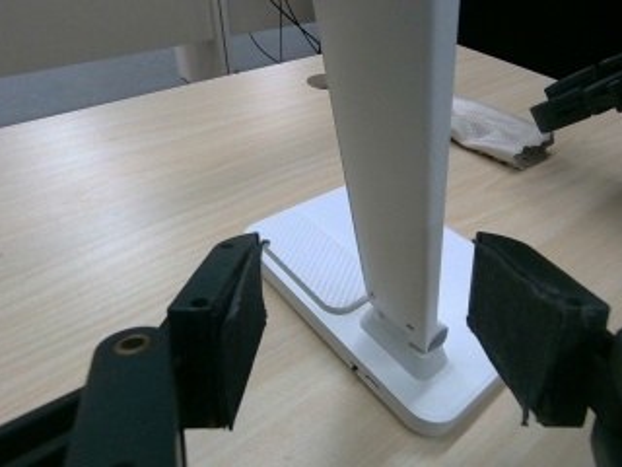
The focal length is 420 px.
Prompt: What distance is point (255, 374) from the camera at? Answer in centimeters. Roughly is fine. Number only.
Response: 22

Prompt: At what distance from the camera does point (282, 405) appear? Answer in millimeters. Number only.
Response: 209

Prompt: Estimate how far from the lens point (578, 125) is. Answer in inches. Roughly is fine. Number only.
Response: 17

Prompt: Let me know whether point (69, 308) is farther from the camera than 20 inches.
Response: no

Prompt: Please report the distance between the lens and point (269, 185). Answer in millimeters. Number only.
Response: 350

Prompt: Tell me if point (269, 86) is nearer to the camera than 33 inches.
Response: yes

